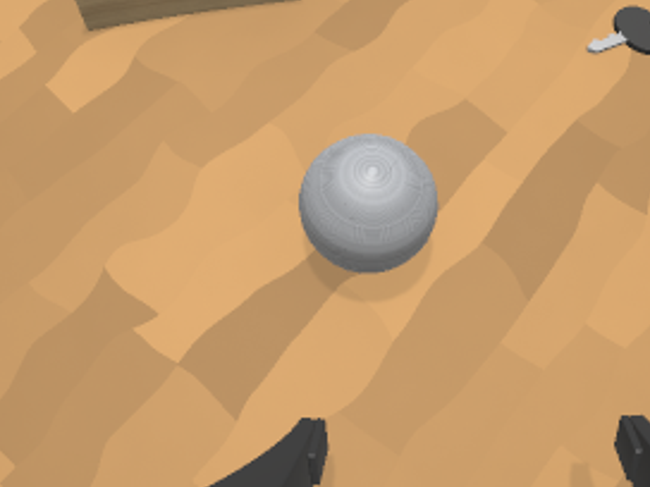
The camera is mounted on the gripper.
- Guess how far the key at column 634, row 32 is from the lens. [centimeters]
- Depth: 23.2 cm.
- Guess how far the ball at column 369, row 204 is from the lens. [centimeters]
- Depth: 16.0 cm.
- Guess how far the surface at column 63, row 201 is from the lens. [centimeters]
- Depth: 20.6 cm.
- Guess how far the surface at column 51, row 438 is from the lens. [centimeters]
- Depth: 17.5 cm.
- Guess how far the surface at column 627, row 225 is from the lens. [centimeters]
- Depth: 20.0 cm.
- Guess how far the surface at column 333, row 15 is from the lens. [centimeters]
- Depth: 23.7 cm.
